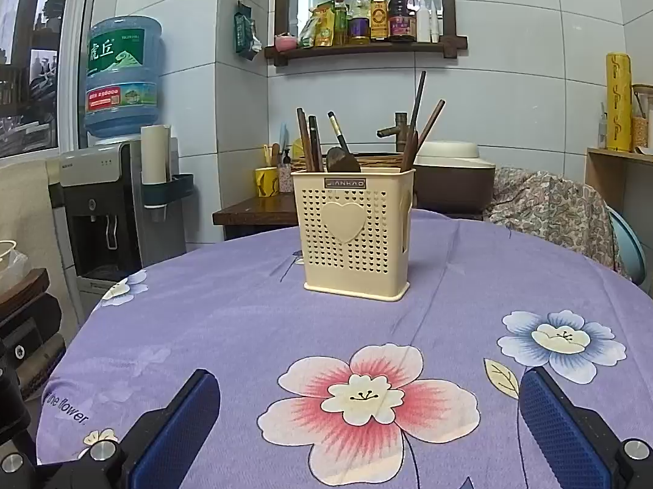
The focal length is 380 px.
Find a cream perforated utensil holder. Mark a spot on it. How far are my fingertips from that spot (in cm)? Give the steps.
Where the fingertips would meet: at (372, 367), depth ≈ 12.9 cm
Cream perforated utensil holder: at (353, 218), depth ≈ 43.3 cm
Ahead = object depth − fingertip depth = 43.3 − 12.9 = 30.4 cm
Right of the fingertips ≈ -1.9 cm
Down from the fingertips ≈ -8.9 cm
Total distance = √(ahead² + right² + down²) = √(30.4² + (-1.9)² + (-8.9)²) = 31.7 cm
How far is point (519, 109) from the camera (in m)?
1.253
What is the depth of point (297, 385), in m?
0.300
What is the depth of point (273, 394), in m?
0.287
